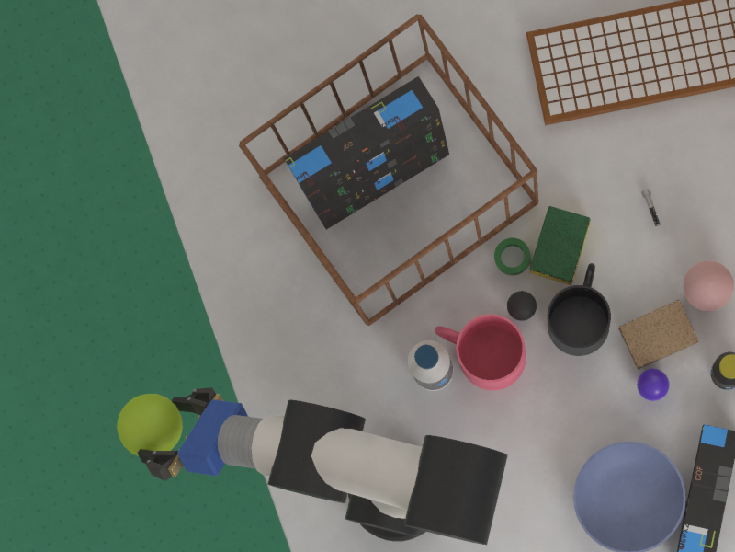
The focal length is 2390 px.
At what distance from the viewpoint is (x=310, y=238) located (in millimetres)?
3024

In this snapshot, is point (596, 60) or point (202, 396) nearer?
point (202, 396)

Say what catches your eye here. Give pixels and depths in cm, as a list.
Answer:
- mug (489, 350): 320.0 cm

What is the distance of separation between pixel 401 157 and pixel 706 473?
57.1cm

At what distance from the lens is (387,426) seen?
320.0 centimetres

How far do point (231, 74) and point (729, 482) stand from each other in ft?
2.86

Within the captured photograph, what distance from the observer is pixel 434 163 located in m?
3.24

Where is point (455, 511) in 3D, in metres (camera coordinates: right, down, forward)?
(0.098, 0.262, 2.665)

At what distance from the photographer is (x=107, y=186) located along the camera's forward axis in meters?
4.09

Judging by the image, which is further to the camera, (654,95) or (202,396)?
(654,95)

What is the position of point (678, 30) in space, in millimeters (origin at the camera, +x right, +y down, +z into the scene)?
(420, -331, 3231)

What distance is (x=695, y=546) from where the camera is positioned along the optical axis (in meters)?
3.11

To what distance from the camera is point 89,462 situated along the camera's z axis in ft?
13.21

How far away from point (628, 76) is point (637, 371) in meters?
0.40

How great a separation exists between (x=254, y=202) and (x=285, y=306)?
14.9cm

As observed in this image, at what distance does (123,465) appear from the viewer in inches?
158.30

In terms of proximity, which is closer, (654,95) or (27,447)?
(654,95)

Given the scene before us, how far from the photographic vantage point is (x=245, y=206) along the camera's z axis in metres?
3.26
